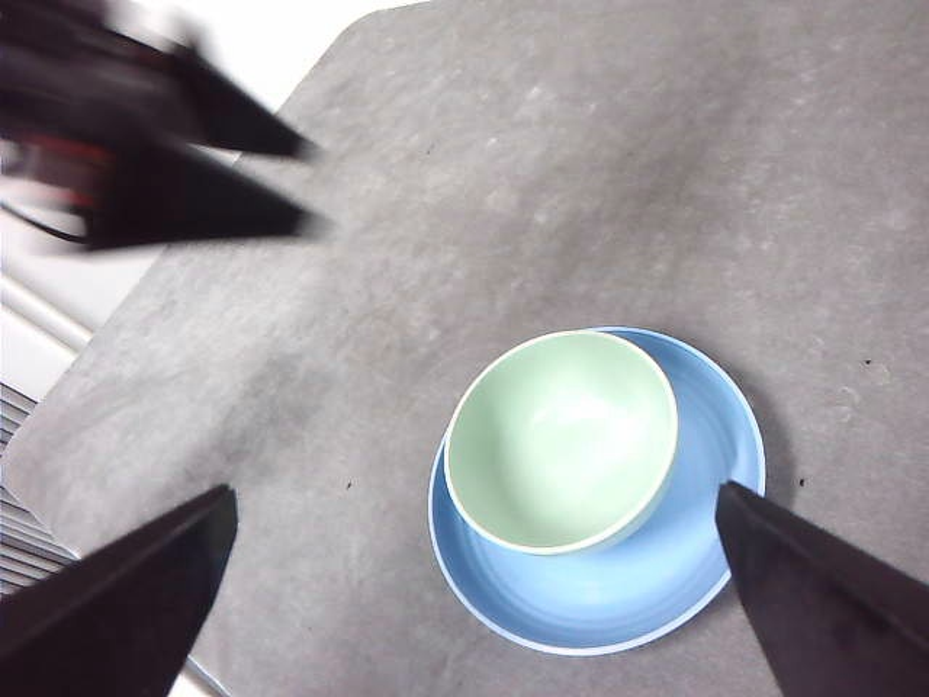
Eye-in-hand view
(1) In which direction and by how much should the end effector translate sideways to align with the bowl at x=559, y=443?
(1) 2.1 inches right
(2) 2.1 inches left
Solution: 1
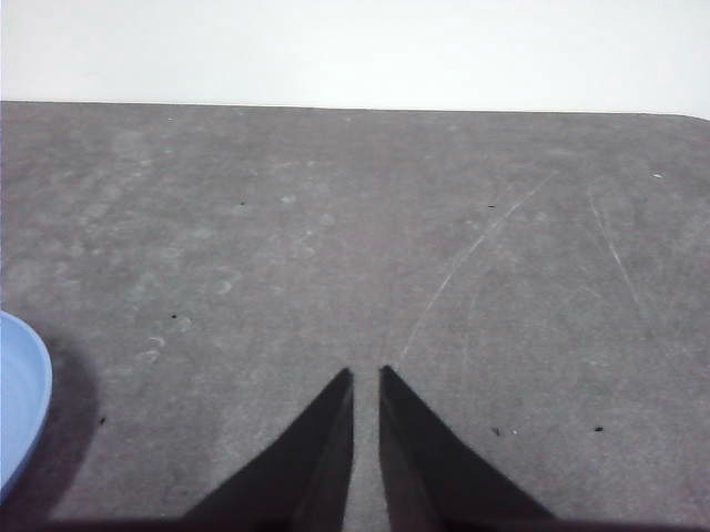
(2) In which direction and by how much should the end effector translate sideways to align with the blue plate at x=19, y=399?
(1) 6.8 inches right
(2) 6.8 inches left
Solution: 2
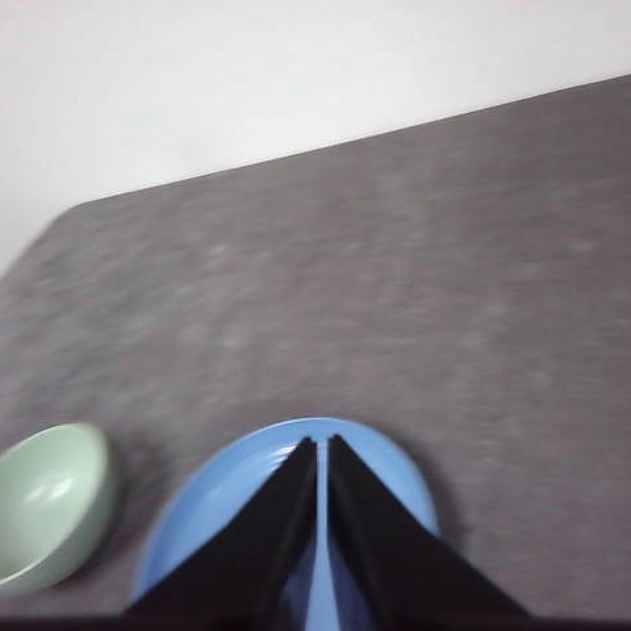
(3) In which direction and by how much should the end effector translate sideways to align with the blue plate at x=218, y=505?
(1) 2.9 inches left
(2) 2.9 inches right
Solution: 1
